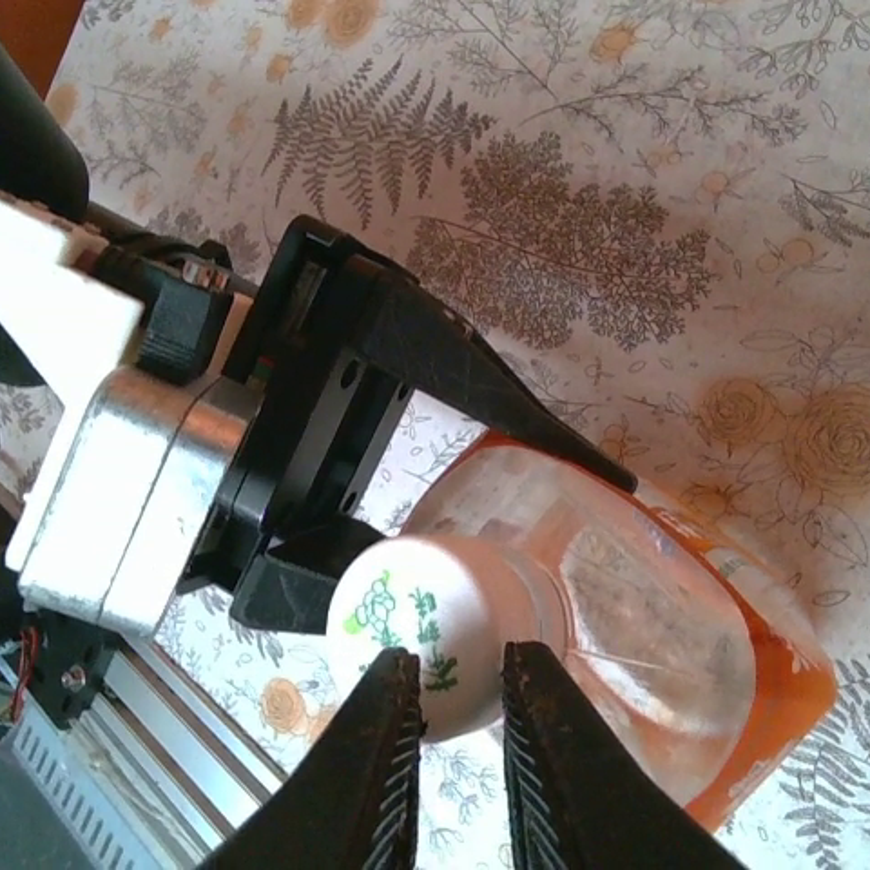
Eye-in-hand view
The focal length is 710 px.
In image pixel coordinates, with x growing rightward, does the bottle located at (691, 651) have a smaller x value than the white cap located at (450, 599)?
no

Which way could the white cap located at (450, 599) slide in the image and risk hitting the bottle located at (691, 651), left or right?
right

